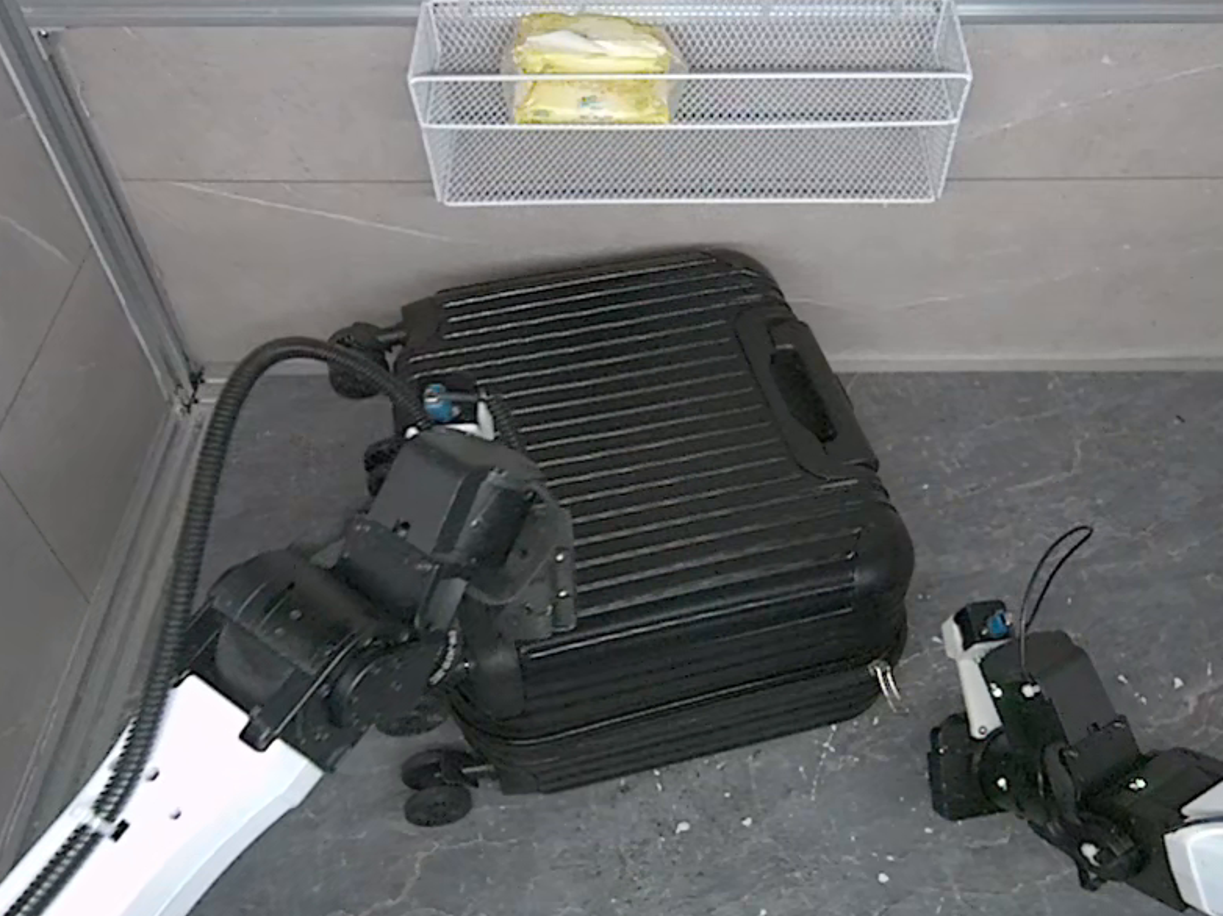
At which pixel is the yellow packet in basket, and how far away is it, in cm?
(568, 71), 89.0 cm
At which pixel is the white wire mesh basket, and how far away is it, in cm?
(768, 96), 91.4 cm
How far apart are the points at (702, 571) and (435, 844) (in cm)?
32.0
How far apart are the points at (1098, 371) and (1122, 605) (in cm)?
29.7
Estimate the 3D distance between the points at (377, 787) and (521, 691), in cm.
22.5
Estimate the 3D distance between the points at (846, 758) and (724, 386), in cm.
32.6
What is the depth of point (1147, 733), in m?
0.97
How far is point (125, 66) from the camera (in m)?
1.00
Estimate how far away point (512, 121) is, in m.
0.89
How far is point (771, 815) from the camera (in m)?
0.92
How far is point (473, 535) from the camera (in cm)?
51.2
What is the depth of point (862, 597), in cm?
81.9
